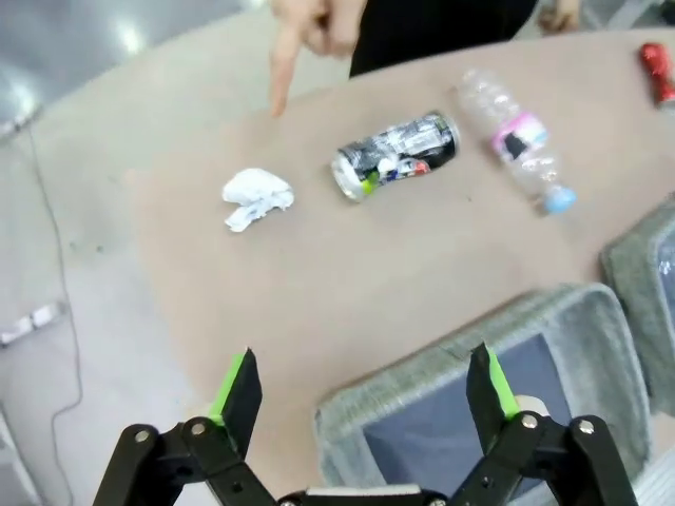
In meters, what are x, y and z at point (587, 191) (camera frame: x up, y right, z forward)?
(0.080, 0.291, 0.384)

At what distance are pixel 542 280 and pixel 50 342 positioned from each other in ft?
5.061

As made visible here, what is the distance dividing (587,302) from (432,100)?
262 millimetres

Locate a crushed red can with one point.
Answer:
(656, 72)

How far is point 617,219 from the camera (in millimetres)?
381

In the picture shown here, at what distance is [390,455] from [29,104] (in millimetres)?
2013

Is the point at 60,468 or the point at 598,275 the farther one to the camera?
the point at 60,468

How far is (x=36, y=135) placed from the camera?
1254 millimetres

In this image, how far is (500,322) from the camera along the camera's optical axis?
30.9cm

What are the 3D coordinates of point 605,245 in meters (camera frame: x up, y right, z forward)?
(0.016, 0.308, 0.372)

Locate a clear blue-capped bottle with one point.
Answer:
(514, 140)

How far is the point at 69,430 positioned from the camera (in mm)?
1070

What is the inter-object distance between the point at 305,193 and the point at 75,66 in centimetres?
173.6

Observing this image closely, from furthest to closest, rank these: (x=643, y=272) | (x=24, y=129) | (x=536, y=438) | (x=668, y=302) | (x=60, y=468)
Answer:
1. (x=24, y=129)
2. (x=60, y=468)
3. (x=668, y=302)
4. (x=643, y=272)
5. (x=536, y=438)

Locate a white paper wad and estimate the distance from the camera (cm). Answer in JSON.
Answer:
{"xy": [255, 196], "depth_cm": 33.8}

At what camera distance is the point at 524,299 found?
13.40 inches

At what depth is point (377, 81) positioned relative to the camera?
1.276 feet

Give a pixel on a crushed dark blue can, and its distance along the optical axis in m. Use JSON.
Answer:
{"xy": [396, 157], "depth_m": 0.335}

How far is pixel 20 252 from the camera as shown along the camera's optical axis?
1.171 m

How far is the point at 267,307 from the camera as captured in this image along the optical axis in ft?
1.112
